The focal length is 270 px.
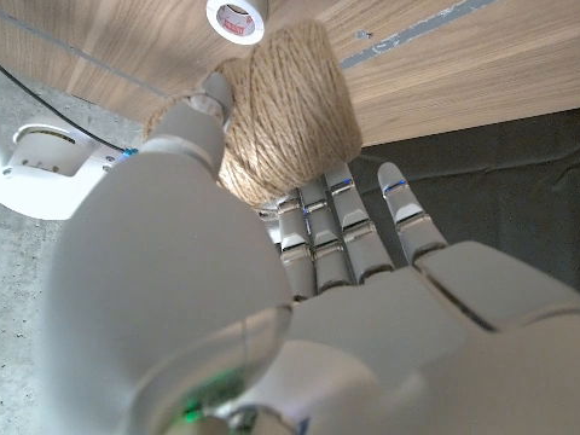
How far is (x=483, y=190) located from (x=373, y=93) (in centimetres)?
24.2

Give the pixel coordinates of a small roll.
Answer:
(238,15)

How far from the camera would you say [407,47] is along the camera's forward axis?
1.132 feet

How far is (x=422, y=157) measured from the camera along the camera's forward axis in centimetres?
54.4

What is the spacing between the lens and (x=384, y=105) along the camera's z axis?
0.47 metres

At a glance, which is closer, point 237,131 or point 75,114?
point 237,131

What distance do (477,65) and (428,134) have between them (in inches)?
7.65

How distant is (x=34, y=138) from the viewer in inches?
10.53

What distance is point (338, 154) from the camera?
0.418ft

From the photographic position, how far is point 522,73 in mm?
351

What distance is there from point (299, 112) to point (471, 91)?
0.41 m

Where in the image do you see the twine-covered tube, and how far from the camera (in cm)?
(284, 109), 11.6 cm

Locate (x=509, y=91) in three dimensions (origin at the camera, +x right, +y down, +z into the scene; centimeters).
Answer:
(31.8, -16.8, 38.6)

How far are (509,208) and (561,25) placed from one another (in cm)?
23.2

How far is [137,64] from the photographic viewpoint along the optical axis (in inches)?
19.22

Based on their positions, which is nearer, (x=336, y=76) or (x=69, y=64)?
(x=336, y=76)

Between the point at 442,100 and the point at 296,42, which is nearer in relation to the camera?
the point at 296,42

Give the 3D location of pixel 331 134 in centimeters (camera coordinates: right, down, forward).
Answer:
(1.9, -3.4, 12.1)

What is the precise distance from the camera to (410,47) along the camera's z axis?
0.34 metres
